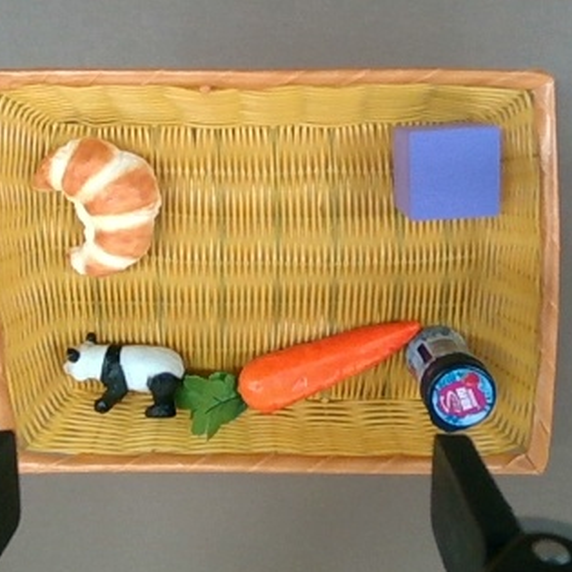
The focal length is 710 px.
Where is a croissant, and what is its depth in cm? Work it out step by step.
Location: (108, 182)
Edges: (75, 141), (133, 264)
Span in the image = sqrt((133 - 75)**2 + (264 - 141)**2) = 136 px
Actual span ~ 9.5 cm
Distance from the camera = focal length * actual span / span in the image = 710 * 9.5 / 136 = 49.6 cm
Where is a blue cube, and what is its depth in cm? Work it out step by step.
Location: (447, 166)
Edges: (446, 126), (446, 218)
Span in the image = 218 - 126 = 92 px
Actual span ~ 6.1 cm
Distance from the camera = focal length * actual span / span in the image = 710 * 6.1 / 92 = 47.1 cm
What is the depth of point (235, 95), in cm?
47.7
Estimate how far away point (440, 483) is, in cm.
14.3
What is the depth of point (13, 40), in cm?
52.0
